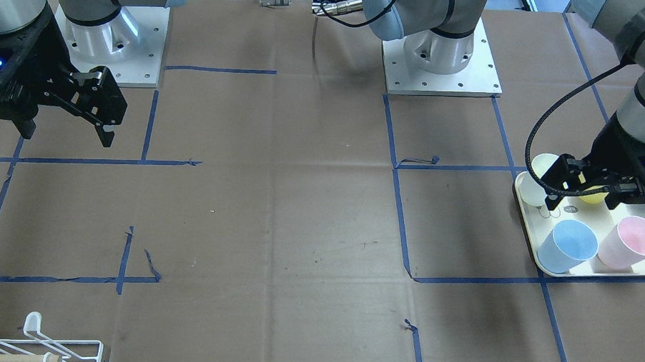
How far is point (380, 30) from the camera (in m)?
0.949
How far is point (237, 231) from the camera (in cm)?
90.0
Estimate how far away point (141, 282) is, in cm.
83.9
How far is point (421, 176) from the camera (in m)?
0.980
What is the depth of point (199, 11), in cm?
117.1
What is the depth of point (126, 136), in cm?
99.0
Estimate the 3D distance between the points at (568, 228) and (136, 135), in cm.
82.2
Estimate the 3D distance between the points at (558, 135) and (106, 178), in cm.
91.4
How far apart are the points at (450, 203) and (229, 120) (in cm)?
47.2
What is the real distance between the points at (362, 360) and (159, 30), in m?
0.840
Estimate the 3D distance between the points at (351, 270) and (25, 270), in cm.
55.3
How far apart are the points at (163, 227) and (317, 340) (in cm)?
34.2
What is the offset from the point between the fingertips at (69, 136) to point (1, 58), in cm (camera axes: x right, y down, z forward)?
1.1, -4.7, -14.5
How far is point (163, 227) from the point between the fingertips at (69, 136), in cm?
34.1
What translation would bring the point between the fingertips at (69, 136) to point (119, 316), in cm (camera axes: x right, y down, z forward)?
-3.1, 26.1, 23.0
